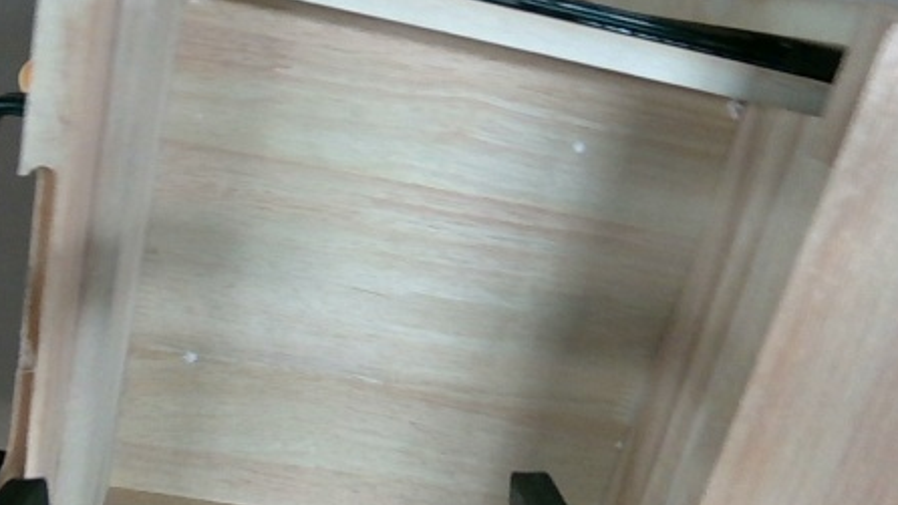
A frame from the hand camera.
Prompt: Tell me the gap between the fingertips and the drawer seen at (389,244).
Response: 21.3 cm

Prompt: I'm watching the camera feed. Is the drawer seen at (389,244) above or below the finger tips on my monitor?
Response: above

